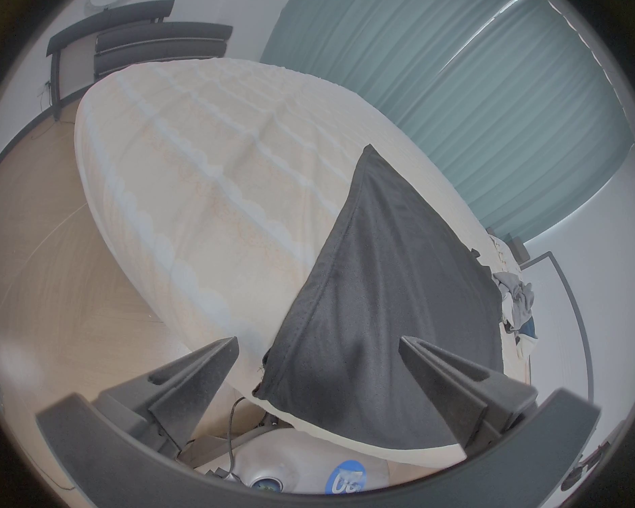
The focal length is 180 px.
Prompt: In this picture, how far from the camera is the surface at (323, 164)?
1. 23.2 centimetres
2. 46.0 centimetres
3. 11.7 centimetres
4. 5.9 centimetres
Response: 1

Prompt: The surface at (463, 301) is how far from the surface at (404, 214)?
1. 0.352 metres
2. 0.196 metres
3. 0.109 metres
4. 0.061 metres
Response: 2

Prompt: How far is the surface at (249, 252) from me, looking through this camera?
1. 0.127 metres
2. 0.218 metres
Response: 1

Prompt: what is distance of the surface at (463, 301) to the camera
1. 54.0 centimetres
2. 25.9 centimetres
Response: 2

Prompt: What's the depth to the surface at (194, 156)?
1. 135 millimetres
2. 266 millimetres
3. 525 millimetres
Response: 1

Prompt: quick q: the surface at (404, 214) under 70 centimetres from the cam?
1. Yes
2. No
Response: 1

